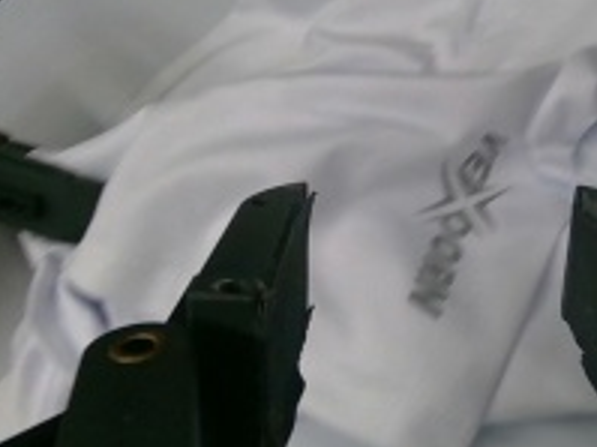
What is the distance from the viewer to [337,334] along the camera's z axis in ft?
0.601

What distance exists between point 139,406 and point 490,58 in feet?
0.643

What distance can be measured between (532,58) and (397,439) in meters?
0.133

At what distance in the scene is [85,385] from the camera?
2.63 inches

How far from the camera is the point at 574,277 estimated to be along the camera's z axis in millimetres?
94

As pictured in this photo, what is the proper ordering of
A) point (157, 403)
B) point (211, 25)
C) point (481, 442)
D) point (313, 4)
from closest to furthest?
1. point (157, 403)
2. point (481, 442)
3. point (313, 4)
4. point (211, 25)

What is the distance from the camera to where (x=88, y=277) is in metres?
0.209

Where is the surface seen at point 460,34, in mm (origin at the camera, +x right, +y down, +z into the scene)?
(61, -71, 236)

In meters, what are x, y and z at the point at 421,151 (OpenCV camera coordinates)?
(0.037, -0.022, 0.192)

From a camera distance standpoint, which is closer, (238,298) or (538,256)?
(238,298)

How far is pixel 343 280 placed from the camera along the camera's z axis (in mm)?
186

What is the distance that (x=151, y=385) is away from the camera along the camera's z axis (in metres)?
0.066

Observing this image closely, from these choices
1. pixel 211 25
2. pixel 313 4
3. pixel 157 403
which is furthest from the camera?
pixel 211 25

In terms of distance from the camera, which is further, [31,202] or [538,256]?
[31,202]

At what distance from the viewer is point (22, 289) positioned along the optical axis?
0.953ft

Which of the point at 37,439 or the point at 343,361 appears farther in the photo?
the point at 343,361

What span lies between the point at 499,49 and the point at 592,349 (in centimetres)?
16.0

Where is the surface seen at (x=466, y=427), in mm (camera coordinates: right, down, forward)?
(43, 52, 165)

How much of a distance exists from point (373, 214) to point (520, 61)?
0.081 metres

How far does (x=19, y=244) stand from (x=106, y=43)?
11.7 centimetres

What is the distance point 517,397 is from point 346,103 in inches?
3.86

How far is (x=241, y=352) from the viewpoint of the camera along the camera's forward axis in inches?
2.88

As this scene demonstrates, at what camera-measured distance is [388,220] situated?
0.189m
